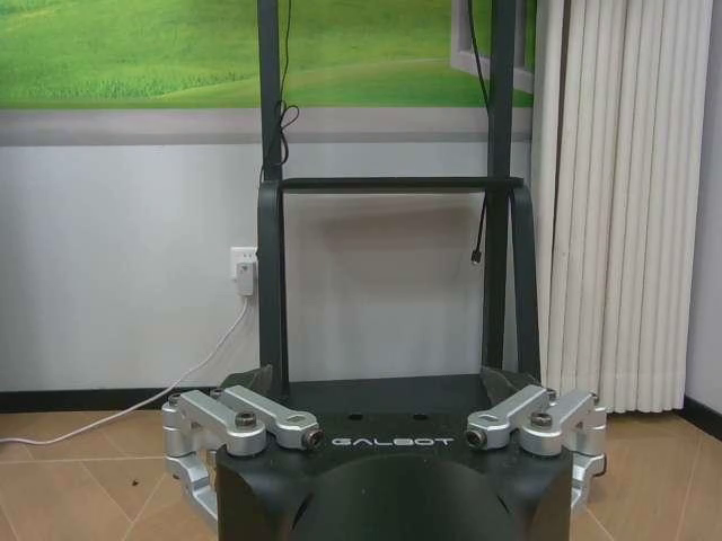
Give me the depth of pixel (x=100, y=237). 43.8 in or so.
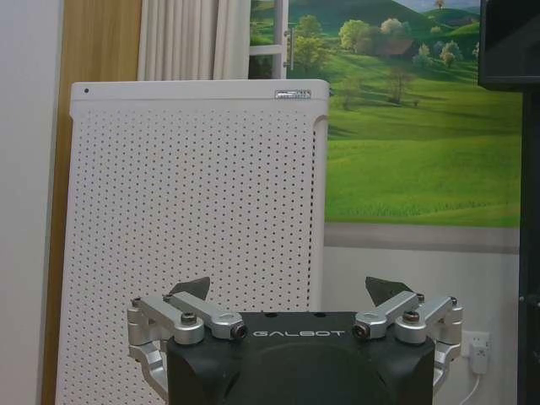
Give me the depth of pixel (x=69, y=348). 27.8 in or so.
